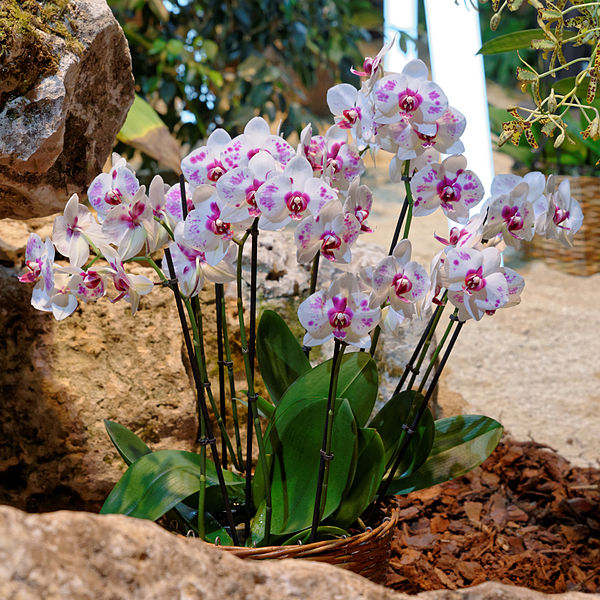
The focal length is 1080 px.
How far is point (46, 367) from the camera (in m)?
1.66
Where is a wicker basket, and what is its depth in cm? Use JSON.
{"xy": [338, 550], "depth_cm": 123.2}
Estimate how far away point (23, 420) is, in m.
1.65
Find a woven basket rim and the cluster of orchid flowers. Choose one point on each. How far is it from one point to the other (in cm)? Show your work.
Woven basket rim: pixel (323, 544), depth ≈ 121.7 cm
Cluster of orchid flowers: pixel (313, 213), depth ≈ 114.9 cm
Gap in the image plane ≈ 36.9 cm
Depth gap = 121.7 − 114.9 = 6.8 cm
Straight-line distance = √(gap in the image plane² + depth gap²) = √(36.9² + 6.8²) = 37.5 cm
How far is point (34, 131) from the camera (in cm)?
139.2
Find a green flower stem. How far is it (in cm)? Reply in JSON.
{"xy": [201, 398], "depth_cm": 124.7}
